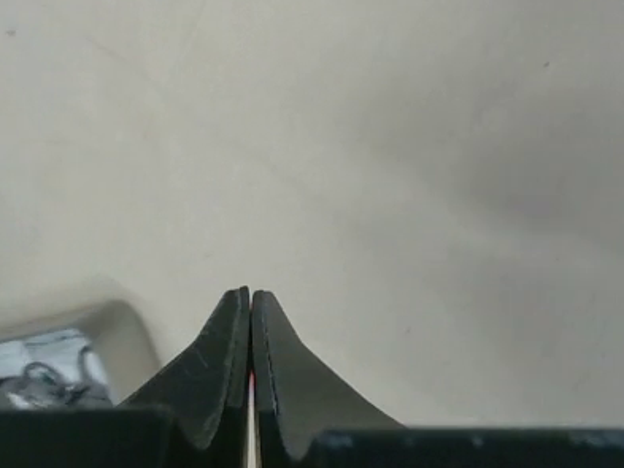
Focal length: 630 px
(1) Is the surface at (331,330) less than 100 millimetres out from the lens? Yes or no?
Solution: No
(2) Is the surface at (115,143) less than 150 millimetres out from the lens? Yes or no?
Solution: No
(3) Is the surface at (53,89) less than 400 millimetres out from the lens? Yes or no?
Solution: Yes
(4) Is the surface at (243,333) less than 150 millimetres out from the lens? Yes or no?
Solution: Yes
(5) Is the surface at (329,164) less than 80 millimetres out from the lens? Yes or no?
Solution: No
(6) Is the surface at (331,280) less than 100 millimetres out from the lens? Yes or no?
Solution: No
